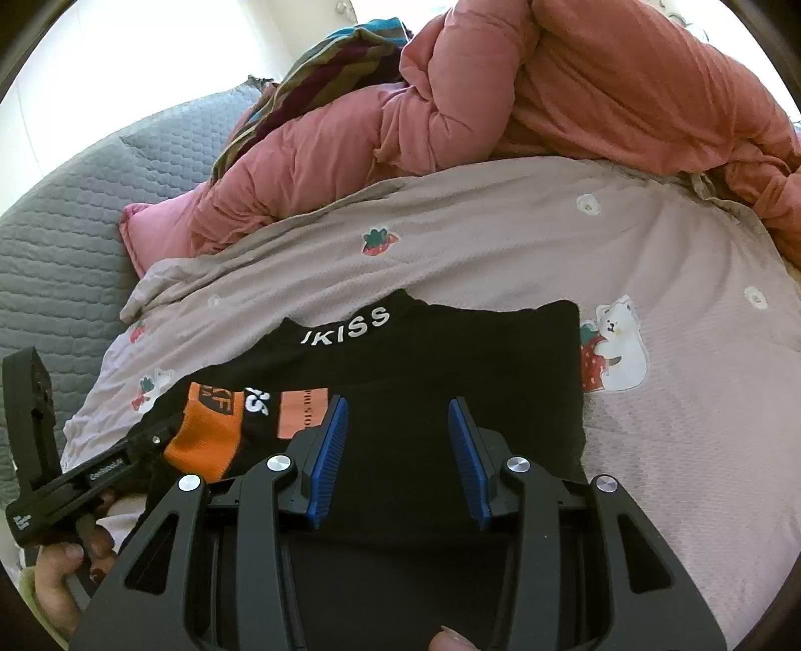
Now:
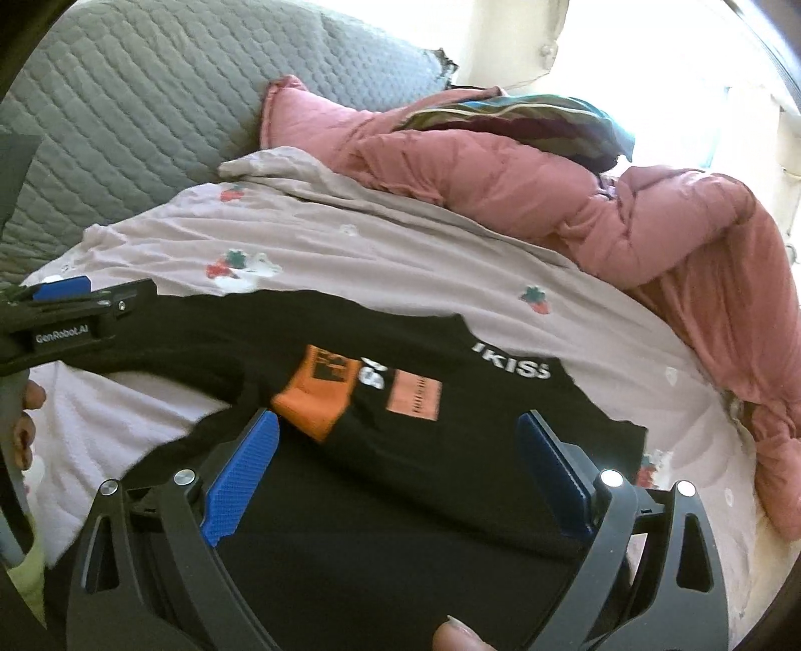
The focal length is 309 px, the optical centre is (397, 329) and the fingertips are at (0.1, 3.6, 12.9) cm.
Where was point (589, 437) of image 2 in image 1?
[480, 347]
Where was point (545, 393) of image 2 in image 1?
[396, 334]
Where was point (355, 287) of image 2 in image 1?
[216, 349]
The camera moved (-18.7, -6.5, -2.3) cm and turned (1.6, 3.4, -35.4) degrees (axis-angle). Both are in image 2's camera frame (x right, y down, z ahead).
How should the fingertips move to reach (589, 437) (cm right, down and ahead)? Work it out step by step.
In image 1: (480, 347)
Lens distortion: too large to triangulate
Estimated depth ≈ 26.0 cm
Right of the camera ≈ 20.0 cm
Down from the camera ≈ 11.3 cm
From the fingertips = (right, down, depth) - fingertips = (20.0, 11.3, 26.0) - (0.1, 3.6, 12.9) = (19.9, 7.7, 13.1) cm
Is that point where the fingertips would close? no
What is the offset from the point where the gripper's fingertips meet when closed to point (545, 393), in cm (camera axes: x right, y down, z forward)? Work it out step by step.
In image 1: (396, 334)
Lens distortion: too large to triangulate
Estimated depth ≈ 29.6 cm
Right of the camera ≈ 15.7 cm
Down from the camera ≈ 6.9 cm
From the fingertips = (right, down, depth) - fingertips = (15.7, 6.9, 29.6) - (0.1, 3.6, 12.9) = (15.6, 3.3, 16.7) cm
Is that point where the fingertips would close? no
